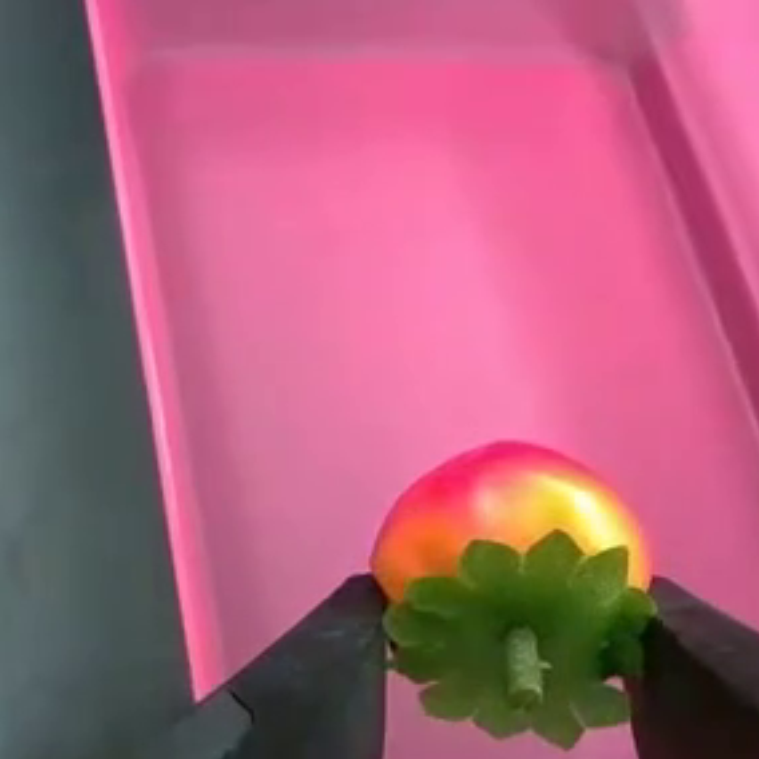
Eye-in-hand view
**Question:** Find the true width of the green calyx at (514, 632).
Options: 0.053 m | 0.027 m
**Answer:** 0.027 m

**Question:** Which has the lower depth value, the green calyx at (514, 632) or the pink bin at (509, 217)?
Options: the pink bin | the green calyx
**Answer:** the green calyx

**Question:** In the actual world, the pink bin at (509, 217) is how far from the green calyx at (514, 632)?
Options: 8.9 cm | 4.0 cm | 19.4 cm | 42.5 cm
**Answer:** 19.4 cm

